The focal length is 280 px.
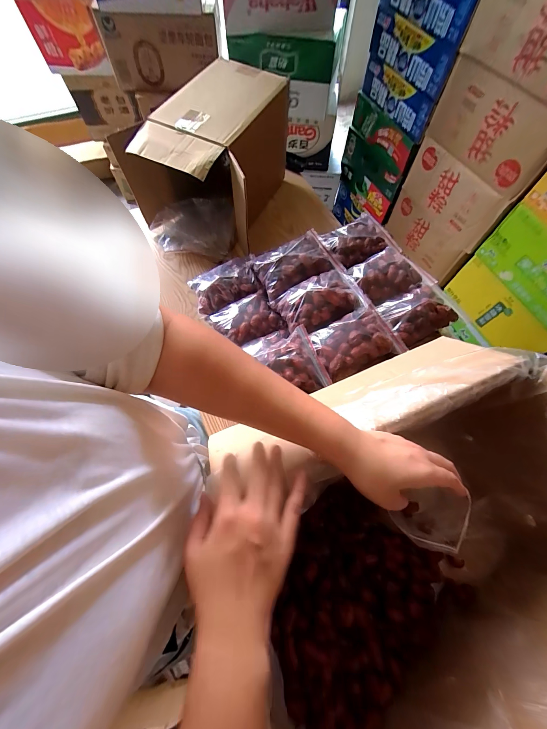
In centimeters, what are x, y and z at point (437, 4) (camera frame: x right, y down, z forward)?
(51.5, -113.3, 86.8)

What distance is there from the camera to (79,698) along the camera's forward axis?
0.150 metres

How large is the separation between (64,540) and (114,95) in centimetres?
208.5

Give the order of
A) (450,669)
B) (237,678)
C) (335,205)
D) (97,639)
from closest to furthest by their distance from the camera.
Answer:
(97,639), (237,678), (450,669), (335,205)

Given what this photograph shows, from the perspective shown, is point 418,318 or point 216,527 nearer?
point 216,527

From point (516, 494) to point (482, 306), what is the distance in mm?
838

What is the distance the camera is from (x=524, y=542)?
0.484 metres

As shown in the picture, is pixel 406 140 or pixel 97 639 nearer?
pixel 97 639

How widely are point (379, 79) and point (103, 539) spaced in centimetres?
171.8

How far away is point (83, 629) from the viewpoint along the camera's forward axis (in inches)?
6.28

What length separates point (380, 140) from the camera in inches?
48.22

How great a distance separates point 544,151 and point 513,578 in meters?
1.026

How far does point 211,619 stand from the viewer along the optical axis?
21.7 centimetres

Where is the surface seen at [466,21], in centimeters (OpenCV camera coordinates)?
(57.8, -103.0, 82.8)

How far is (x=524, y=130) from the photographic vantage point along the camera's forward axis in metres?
0.762

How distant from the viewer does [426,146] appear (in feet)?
3.470

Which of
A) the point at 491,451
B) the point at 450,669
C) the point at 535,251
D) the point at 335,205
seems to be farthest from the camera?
the point at 335,205

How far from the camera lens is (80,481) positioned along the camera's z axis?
0.185m

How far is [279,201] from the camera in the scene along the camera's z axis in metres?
0.862

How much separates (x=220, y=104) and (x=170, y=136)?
22.5 centimetres

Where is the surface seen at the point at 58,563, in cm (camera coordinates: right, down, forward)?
(-11.9, 11.0, 15.8)

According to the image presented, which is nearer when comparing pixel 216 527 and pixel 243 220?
pixel 216 527

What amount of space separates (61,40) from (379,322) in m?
2.025
